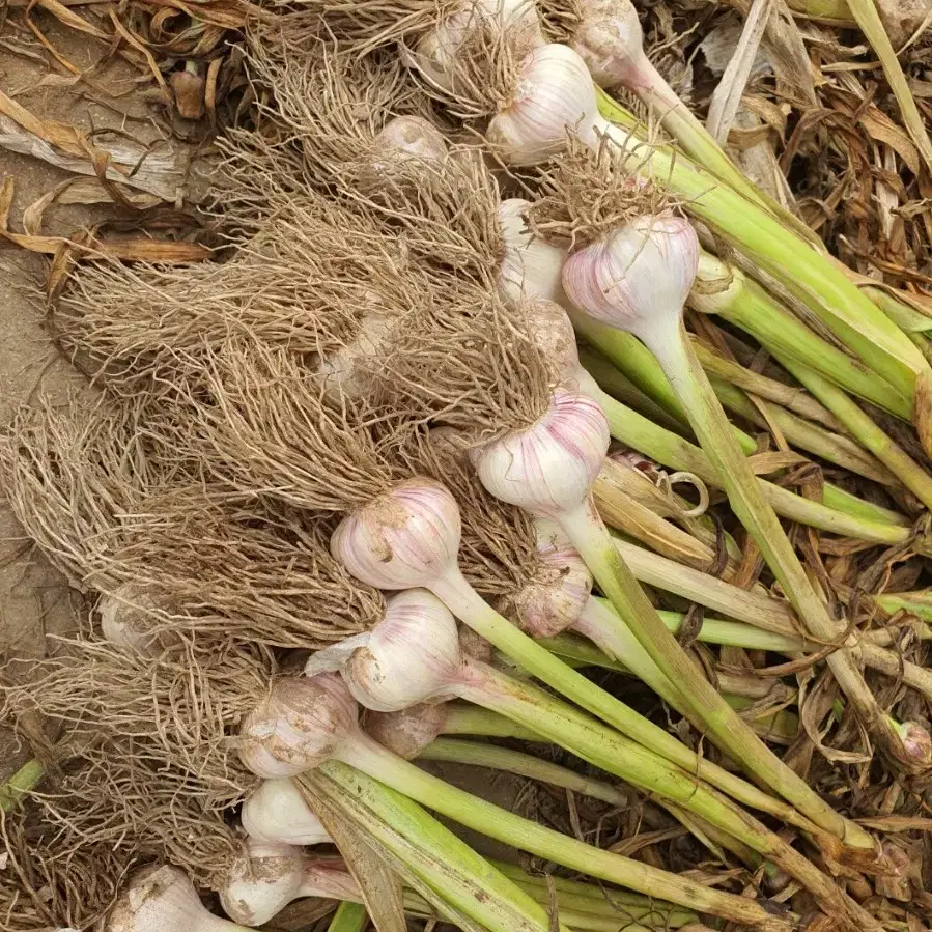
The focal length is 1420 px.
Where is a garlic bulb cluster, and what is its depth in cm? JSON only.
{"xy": [402, 655], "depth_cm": 50.1}
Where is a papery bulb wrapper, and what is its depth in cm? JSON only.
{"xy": [636, 275], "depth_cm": 51.2}
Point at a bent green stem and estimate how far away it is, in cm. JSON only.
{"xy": [760, 532], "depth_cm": 55.8}
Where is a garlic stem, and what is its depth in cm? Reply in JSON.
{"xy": [778, 496], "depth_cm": 58.3}
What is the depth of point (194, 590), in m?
0.499
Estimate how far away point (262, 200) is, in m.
0.571
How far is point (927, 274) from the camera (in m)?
0.645
